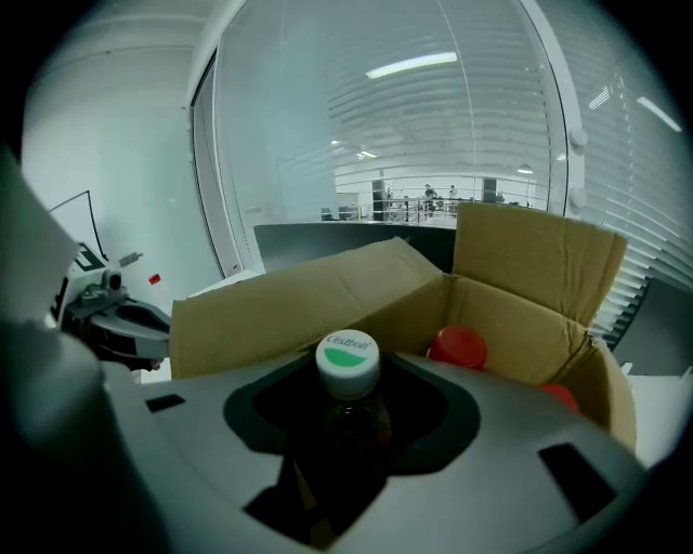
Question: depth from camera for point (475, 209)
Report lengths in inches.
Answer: 5.4 in.

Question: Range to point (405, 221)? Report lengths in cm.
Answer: 33.2 cm.

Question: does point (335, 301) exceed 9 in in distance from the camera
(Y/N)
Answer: N.

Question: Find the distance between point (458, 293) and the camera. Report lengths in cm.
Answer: 18.5 cm.

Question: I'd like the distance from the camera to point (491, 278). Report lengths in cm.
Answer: 14.7 cm.

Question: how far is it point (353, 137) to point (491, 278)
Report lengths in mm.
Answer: 391 mm.

